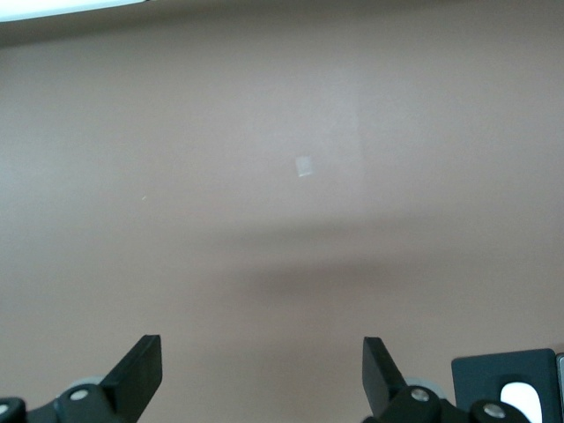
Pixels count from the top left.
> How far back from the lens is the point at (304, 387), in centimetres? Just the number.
59.9
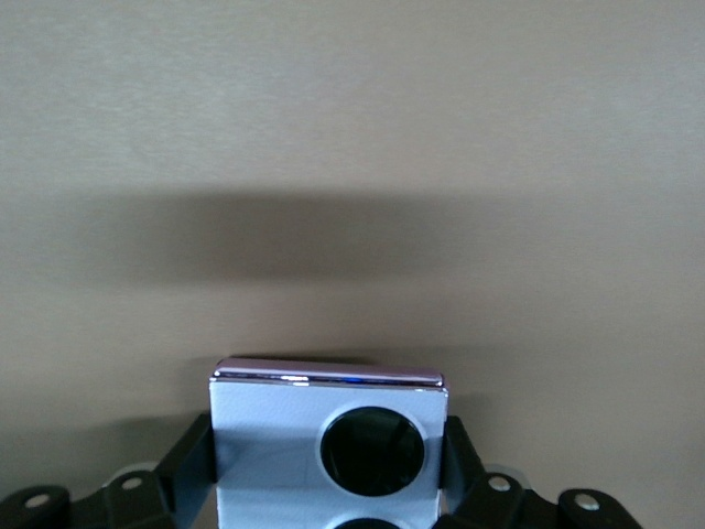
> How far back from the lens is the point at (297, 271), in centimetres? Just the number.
14.0
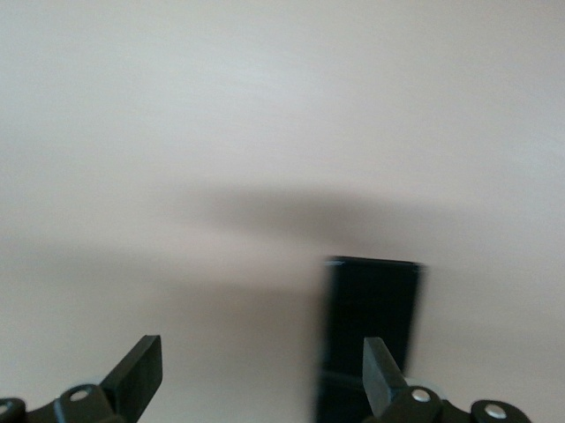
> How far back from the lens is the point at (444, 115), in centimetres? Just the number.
24.1
